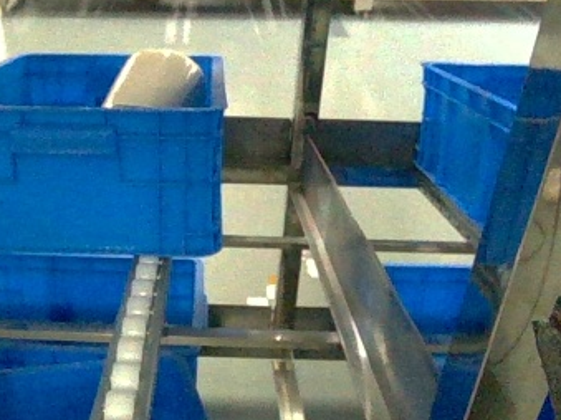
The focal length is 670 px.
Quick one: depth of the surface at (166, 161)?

About 66.8cm.

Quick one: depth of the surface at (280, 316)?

About 128.4cm.

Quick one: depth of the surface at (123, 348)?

About 56.4cm.

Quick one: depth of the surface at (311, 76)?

About 102.6cm.

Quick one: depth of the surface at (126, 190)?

About 67.5cm.

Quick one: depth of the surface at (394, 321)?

About 58.8cm.

